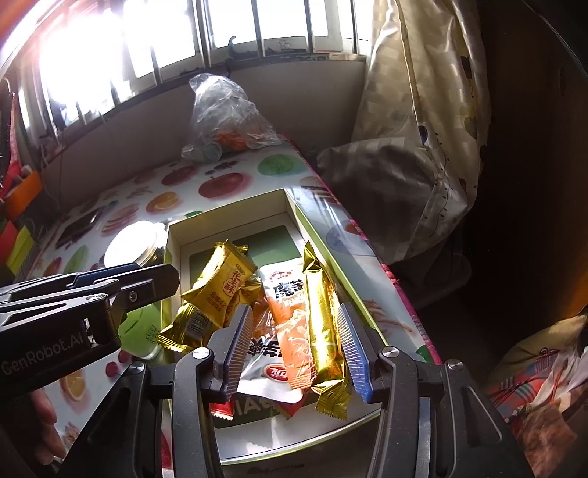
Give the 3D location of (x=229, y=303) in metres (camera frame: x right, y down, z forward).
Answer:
(-0.048, 0.040, 0.165)

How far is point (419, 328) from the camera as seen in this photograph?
0.16m

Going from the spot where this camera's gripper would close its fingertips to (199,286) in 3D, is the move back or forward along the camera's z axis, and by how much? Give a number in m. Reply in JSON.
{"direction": "forward", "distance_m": 0.023}

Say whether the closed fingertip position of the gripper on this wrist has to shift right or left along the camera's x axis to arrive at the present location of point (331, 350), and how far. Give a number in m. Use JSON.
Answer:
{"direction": "right", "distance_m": 0.020}

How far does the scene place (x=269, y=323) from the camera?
166mm

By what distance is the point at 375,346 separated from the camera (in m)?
0.08

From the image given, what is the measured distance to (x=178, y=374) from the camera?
0.06 meters

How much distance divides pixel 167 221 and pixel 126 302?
0.27 m

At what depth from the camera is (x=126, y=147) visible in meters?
0.47

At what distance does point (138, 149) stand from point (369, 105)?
653 millimetres

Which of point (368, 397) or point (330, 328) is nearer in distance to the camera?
point (368, 397)

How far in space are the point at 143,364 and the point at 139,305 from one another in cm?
3.4

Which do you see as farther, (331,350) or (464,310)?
(464,310)

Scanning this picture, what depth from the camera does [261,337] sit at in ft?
0.51

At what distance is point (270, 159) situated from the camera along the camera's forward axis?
16.16 inches

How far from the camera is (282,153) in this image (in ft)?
1.41

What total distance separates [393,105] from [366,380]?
65.6 cm

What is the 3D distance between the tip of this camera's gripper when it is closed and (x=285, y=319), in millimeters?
37

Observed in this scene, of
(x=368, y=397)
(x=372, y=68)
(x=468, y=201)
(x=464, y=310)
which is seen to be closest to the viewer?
(x=368, y=397)

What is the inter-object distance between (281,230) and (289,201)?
0.04m

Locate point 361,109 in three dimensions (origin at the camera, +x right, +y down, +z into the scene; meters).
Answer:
(0.190, -0.392, 0.521)

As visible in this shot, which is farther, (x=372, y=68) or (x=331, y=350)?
(x=372, y=68)

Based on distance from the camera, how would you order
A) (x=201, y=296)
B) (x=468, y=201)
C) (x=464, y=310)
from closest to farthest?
(x=201, y=296), (x=468, y=201), (x=464, y=310)

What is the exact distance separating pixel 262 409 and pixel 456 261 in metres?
0.63

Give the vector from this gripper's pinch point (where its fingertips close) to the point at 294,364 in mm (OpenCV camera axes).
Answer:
(0, 37, 2)

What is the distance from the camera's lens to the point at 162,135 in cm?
48.5

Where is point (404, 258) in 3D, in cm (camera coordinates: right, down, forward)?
(25.2, 1.9, 46.7)
